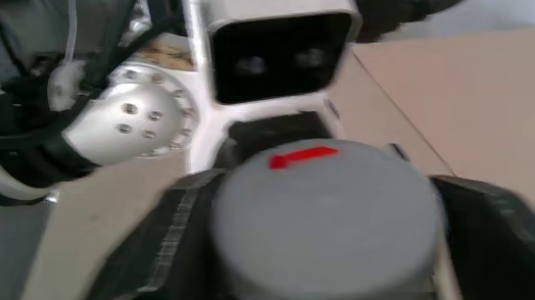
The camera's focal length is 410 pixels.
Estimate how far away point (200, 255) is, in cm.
7.1
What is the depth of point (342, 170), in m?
0.089
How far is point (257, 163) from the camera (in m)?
0.094
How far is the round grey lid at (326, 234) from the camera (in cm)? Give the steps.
Real size ≈ 4.1 cm
Endpoints: (212, 234), (435, 234)
Size in pixels = 435 − 212 = 223 px
Distance = focal length × real size ÷ size in pixels = 410 × 4.1 ÷ 223 = 7.5 cm
